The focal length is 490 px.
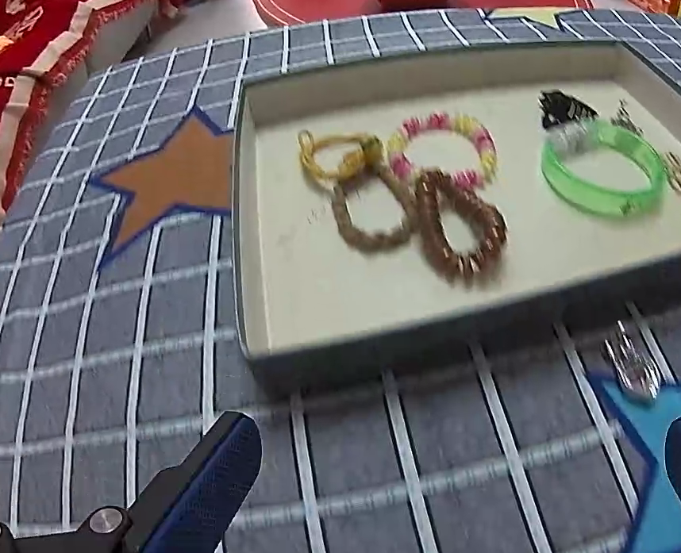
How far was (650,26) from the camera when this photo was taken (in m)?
0.405

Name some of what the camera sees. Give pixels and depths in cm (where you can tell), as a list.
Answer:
- green bangle (605, 178)
- brown coil bracelet (462, 229)
- silver pendant (632, 364): 18.0 cm
- pink bead bracelet (446, 146)
- shallow tray (521, 309): 17.7 cm

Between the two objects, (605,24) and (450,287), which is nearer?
(450,287)

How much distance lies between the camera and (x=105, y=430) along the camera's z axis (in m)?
0.202

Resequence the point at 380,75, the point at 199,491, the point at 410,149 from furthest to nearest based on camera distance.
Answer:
1. the point at 380,75
2. the point at 410,149
3. the point at 199,491

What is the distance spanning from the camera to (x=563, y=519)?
148 mm

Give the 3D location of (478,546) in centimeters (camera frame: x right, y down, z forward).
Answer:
(4.4, 9.6, 14.9)

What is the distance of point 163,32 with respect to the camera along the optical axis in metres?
2.026

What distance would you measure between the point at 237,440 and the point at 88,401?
0.149m

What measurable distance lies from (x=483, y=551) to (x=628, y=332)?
116 millimetres

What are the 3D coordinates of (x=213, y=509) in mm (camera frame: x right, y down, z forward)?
(-28, 47, 91)

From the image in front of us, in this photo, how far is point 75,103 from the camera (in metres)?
0.420

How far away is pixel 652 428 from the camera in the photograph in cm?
16.1

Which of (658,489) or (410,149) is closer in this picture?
(658,489)

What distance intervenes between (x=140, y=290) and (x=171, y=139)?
0.142 m

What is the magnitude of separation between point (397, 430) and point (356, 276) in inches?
3.05

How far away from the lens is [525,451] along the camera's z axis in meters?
0.168

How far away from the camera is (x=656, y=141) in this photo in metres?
0.272
